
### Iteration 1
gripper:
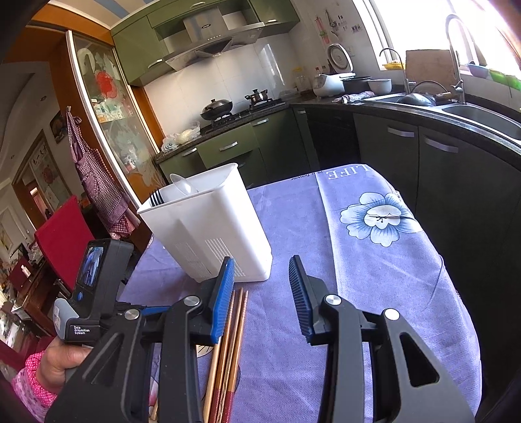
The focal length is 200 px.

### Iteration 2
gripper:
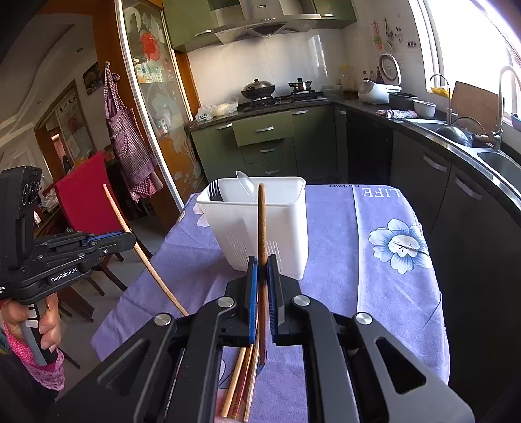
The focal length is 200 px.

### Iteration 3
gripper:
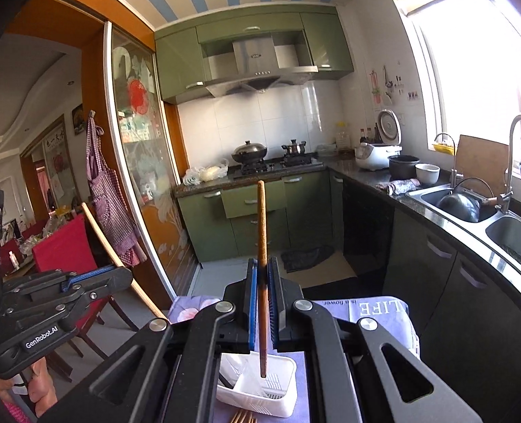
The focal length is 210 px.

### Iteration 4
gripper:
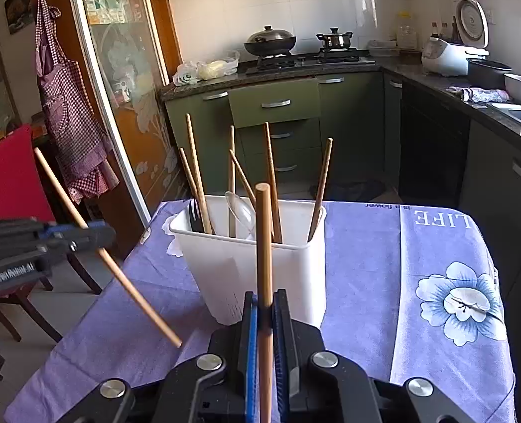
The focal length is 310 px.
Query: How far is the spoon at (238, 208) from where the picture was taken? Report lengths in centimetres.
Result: 30.8
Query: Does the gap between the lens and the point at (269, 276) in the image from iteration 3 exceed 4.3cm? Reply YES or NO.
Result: YES
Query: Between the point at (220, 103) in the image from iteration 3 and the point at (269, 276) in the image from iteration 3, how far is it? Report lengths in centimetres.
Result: 216.4
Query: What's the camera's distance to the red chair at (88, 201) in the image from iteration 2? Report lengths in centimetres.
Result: 85.8
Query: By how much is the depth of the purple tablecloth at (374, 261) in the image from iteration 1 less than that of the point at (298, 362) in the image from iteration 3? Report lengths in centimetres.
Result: 10.3
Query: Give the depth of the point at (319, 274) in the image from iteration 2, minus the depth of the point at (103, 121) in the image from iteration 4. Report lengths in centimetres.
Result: -80.6
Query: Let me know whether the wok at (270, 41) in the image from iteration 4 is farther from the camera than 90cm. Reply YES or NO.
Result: YES
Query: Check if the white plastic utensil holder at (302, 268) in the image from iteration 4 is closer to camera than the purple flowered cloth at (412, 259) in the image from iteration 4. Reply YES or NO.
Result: YES
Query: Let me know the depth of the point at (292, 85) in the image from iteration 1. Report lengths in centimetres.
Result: 190.9
